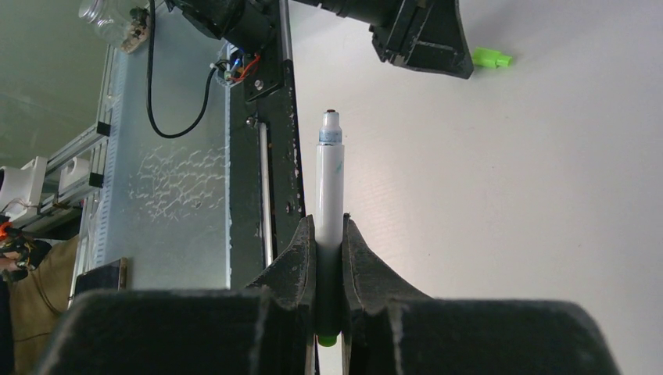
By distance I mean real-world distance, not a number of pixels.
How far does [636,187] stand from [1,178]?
3.724ft

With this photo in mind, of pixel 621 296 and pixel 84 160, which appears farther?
pixel 84 160

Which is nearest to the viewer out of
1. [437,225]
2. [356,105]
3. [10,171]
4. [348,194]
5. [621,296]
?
[621,296]

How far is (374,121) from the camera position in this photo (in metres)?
0.376

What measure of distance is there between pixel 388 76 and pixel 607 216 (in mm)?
244

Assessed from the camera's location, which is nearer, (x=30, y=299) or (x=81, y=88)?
(x=30, y=299)

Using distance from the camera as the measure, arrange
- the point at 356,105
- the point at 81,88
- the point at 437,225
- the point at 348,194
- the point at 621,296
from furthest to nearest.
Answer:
1. the point at 81,88
2. the point at 356,105
3. the point at 348,194
4. the point at 437,225
5. the point at 621,296

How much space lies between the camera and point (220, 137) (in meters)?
0.515

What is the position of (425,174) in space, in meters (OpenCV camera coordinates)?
(0.089, -0.013, 0.330)

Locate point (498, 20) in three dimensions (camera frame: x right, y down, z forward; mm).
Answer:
(161, -164, 328)

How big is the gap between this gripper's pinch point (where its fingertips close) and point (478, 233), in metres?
0.191

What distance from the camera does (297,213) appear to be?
40.3cm

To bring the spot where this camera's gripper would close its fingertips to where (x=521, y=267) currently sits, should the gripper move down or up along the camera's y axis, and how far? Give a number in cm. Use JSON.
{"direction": "down", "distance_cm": 4.7}

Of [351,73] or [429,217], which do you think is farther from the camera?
[351,73]

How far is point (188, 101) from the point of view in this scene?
1.940 feet

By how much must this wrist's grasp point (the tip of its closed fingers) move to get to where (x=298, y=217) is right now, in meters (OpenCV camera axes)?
(-0.041, 0.018, 0.251)

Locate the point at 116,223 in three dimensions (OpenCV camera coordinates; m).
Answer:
(-0.409, 0.066, 0.626)

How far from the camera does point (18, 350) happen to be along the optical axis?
801mm

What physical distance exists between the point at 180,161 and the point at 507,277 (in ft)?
1.657

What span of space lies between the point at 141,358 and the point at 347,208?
0.339 metres

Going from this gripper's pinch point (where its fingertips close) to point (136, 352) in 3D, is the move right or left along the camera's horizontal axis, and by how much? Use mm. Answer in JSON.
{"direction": "left", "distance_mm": 17}

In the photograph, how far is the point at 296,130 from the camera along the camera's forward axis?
0.438 metres

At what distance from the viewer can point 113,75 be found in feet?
2.635

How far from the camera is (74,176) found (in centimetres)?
75.6

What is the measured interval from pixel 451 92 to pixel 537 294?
0.651 ft

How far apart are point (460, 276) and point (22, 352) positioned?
1.044m

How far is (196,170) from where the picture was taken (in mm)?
528
